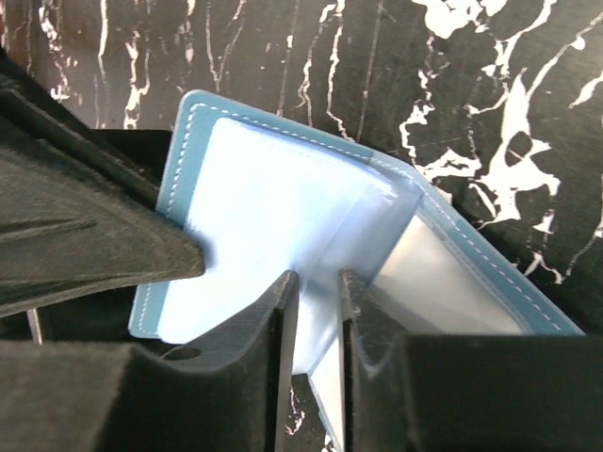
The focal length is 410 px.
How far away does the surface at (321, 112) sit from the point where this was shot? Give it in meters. About 0.157 meters.
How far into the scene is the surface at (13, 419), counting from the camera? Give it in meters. Approximately 0.032 meters.
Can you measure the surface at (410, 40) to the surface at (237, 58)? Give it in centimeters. About 8.5 centimeters apart.
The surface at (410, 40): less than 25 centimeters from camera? yes
